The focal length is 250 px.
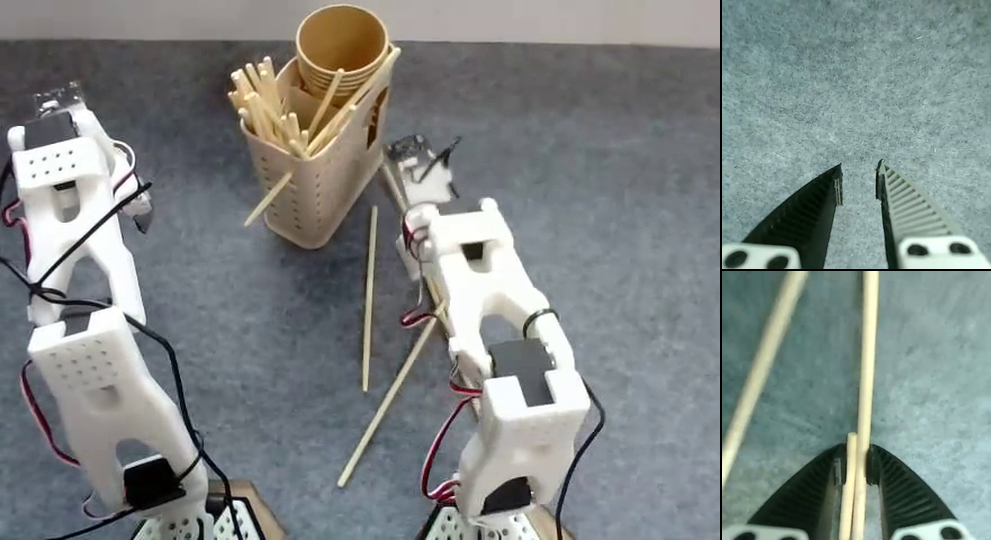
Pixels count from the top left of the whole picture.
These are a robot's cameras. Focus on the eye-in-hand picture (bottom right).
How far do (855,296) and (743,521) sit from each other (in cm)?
13.9

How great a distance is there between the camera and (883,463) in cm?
11.2

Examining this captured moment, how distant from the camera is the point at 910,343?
134 millimetres

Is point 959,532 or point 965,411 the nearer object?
point 959,532

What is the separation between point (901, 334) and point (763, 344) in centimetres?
7.2

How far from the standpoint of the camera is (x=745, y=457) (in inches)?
5.67

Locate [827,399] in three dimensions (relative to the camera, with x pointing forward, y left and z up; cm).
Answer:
(14.0, 1.6, 0.4)

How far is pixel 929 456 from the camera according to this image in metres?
0.144

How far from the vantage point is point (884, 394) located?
138mm

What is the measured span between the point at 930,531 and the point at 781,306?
0.399ft

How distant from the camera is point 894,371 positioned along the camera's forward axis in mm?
136

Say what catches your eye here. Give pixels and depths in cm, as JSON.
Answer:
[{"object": "held chopstick", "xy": [868, 355], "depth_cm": 13.0}]

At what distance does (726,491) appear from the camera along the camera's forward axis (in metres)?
0.146

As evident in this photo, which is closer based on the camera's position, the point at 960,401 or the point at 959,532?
the point at 959,532

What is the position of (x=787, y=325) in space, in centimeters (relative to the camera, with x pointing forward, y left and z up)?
(13.5, 3.6, 4.1)

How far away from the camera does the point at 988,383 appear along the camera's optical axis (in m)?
0.137

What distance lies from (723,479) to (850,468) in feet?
0.235
